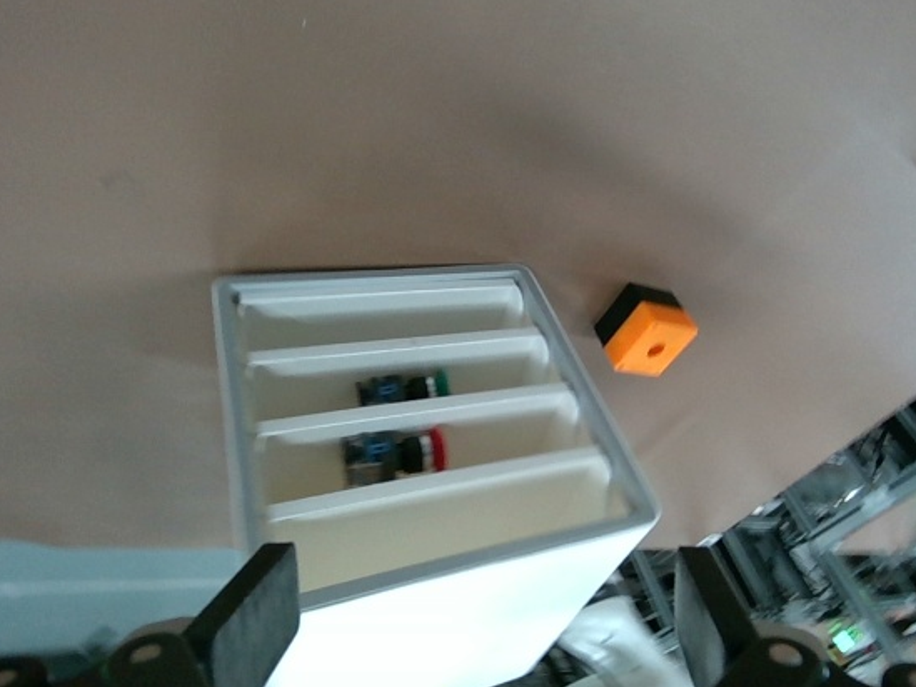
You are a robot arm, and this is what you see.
Which sits nearest the claw tips: the red-headed button at (419, 452) or the green-headed button at (426, 382)?
=> The red-headed button.
